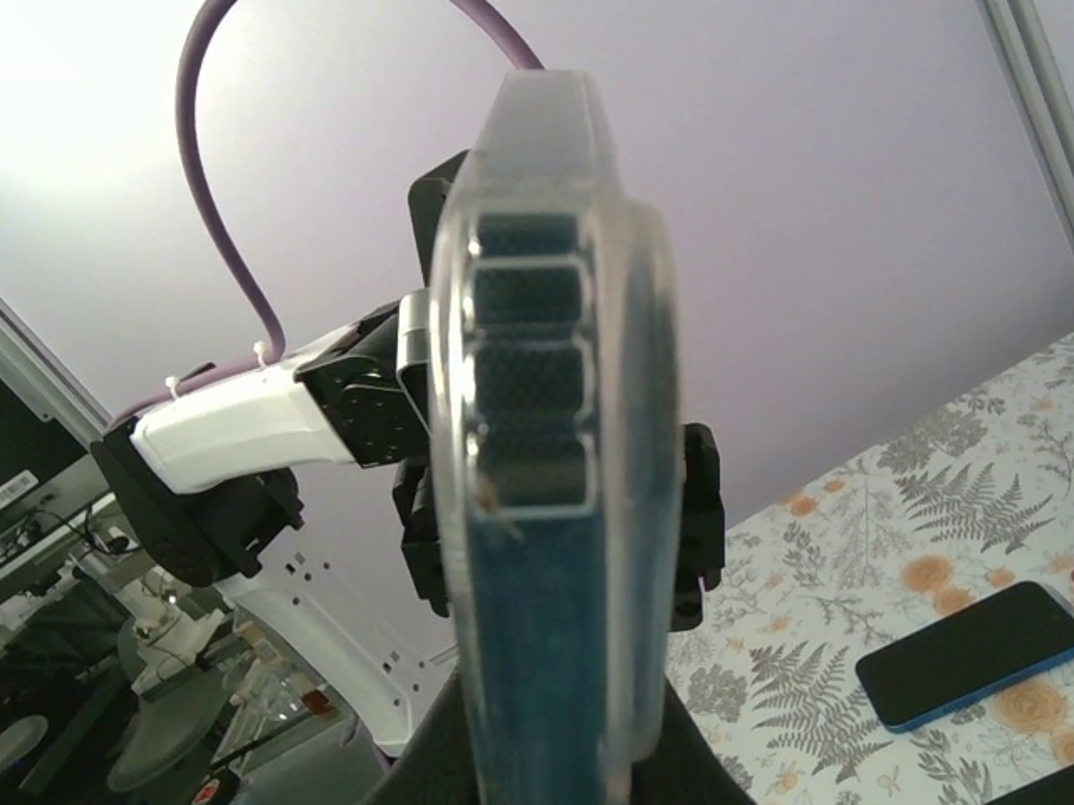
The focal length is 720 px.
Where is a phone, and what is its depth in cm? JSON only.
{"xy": [1011, 636], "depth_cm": 50.3}
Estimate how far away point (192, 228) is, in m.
0.735
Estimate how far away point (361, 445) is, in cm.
34.0
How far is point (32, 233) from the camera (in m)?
0.732
